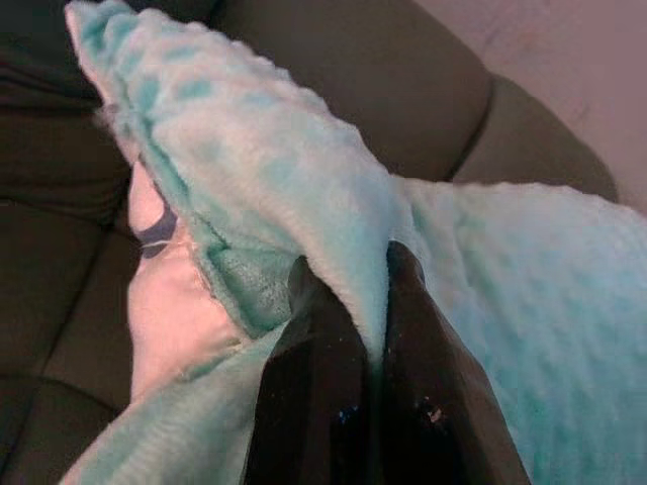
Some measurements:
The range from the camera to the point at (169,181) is 11.5 cm.
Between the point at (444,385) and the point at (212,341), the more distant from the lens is the point at (212,341).
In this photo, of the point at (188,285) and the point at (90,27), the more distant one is the point at (90,27).
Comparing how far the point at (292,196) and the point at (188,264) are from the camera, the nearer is the point at (292,196).
